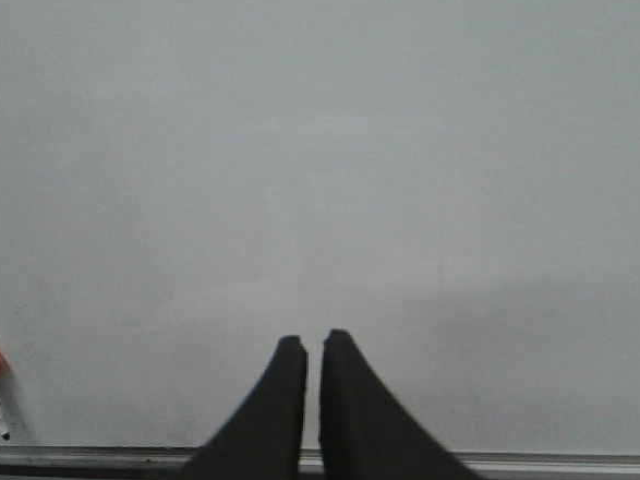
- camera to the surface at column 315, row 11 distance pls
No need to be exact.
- ~0.24 m
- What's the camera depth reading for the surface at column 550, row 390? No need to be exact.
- ~0.30 m
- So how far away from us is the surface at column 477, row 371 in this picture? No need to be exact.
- ~0.30 m
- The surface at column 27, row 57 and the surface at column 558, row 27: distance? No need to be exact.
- ~0.26 m
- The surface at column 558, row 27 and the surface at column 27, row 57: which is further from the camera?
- The surface at column 27, row 57
